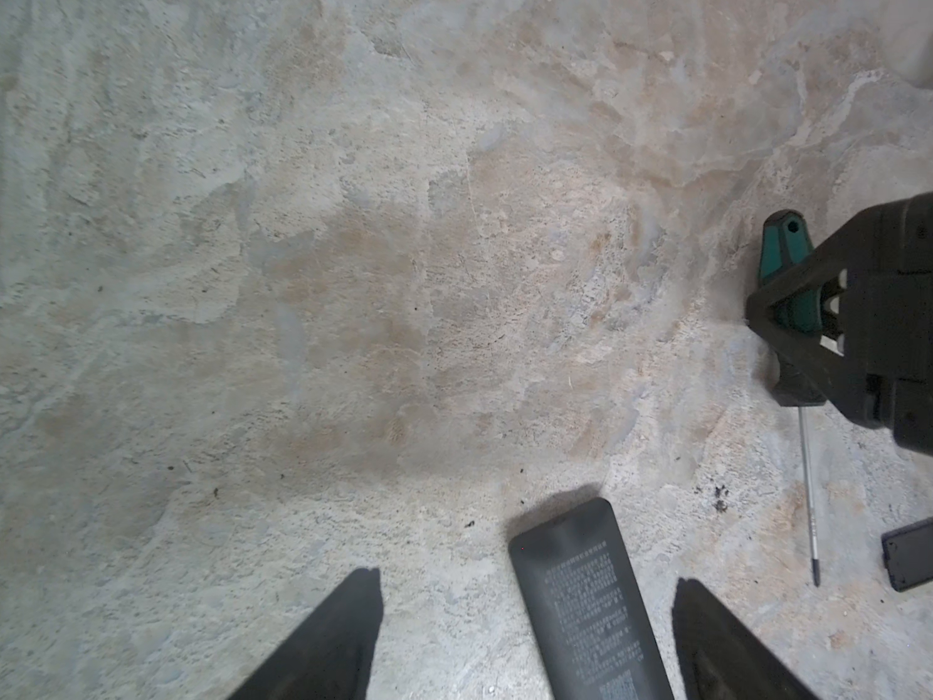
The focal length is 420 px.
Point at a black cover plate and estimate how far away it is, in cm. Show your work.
Location: (594, 635)
Opposite edges: (533, 630), (640, 596)
Span in the image = √((640 - 533)² + (630 - 596)²) = 112 px
Real span ≈ 4.5 cm
Depth = focal length · real span / span in the image = 420 · 4.5 / 112 = 16.9 cm
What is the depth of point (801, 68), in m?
0.242
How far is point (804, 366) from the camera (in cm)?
16.8
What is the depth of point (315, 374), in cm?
16.0
